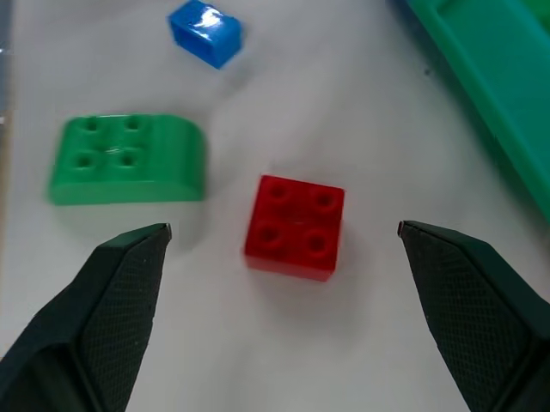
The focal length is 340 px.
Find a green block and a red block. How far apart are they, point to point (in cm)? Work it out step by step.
Green block: at (132, 158), depth ≈ 13.2 cm
Red block: at (293, 236), depth ≈ 12.0 cm
Offset in the image plane ≈ 6.8 cm
Depth offset = 13.2 − 12.0 = 1.2 cm
Straight-line distance = √(offset in the image plane² + depth offset²) = √(6.8² + 1.2²) = 6.9 cm
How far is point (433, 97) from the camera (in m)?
0.163
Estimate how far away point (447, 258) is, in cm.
7.9
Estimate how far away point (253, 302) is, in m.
0.127
